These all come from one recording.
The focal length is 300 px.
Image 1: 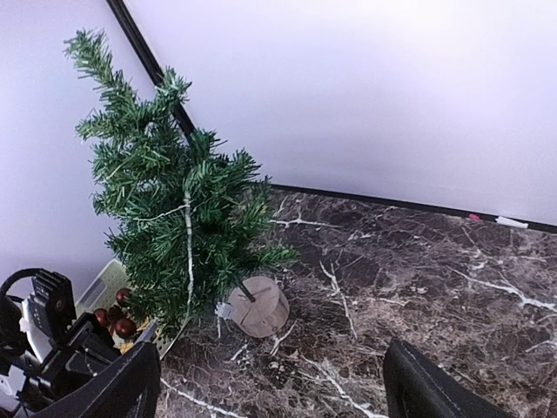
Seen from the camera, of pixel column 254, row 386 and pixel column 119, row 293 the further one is pixel column 119, row 293.
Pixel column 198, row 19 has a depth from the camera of fifty-four centimetres.
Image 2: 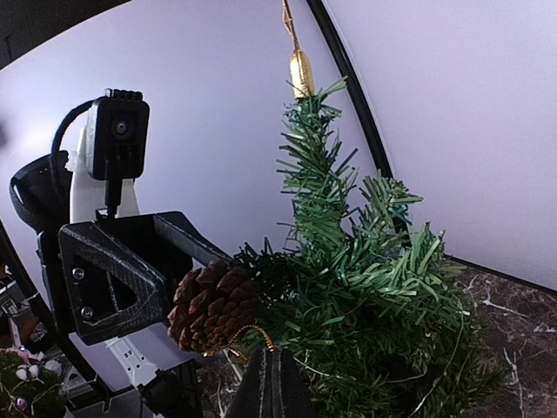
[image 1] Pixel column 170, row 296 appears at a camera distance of twenty-four centimetres.
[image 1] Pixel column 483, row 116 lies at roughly thirty-six centimetres from the camera.
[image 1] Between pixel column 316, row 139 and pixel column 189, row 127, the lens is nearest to pixel column 316, row 139.
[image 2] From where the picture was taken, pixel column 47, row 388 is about forty-eight centimetres away.
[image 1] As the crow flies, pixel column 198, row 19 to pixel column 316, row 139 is thirty-seven centimetres.
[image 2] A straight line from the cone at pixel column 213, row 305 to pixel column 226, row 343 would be two centimetres long.
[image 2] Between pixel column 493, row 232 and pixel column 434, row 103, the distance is thirty-two centimetres.
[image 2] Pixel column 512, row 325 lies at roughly forty centimetres from the camera.
